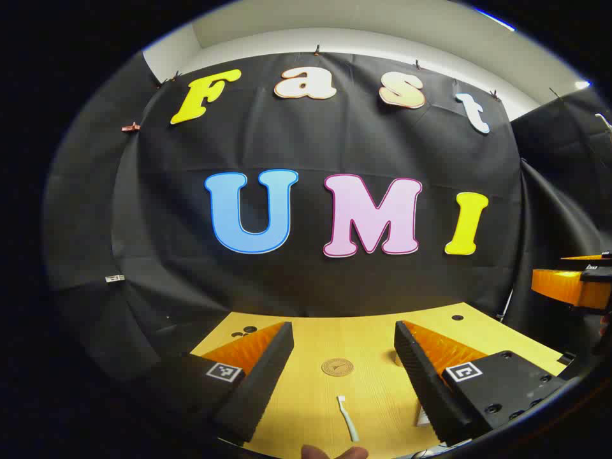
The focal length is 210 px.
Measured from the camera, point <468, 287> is 673mm away.
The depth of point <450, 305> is 707mm.
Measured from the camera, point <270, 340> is 119mm away.
